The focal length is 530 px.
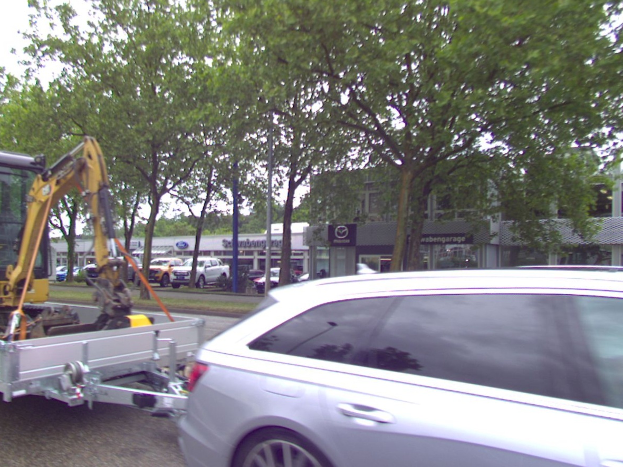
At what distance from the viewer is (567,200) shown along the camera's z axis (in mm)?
22081

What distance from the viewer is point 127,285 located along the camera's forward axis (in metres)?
4.66

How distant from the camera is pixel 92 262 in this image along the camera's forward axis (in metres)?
4.60

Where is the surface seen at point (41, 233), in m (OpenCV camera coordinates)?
(-2.97, -0.01, 5.47)

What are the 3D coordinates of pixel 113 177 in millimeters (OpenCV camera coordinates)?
(-1921, -527, 4918)

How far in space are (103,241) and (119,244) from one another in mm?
184

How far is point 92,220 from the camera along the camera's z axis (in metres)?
4.70

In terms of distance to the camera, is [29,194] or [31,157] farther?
[31,157]

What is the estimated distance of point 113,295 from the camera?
4479mm

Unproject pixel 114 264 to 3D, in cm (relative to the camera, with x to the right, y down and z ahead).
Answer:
(-179, 28, 458)

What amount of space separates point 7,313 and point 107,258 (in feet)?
6.95

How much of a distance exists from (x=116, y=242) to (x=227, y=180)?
1297 cm

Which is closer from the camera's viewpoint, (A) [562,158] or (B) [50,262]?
(B) [50,262]

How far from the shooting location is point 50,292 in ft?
20.8

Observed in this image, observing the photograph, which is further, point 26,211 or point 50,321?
point 50,321

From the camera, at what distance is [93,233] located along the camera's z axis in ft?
15.4

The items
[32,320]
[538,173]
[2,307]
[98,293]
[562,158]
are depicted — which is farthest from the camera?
[538,173]

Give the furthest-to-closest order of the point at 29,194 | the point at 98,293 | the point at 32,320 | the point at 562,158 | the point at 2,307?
the point at 562,158 > the point at 32,320 > the point at 2,307 > the point at 29,194 > the point at 98,293

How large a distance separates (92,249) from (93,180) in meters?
0.64

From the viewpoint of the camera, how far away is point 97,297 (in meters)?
4.52

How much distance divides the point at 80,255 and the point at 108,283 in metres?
0.36

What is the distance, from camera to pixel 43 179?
5.33 metres

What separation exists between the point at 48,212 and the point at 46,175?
0.42 meters
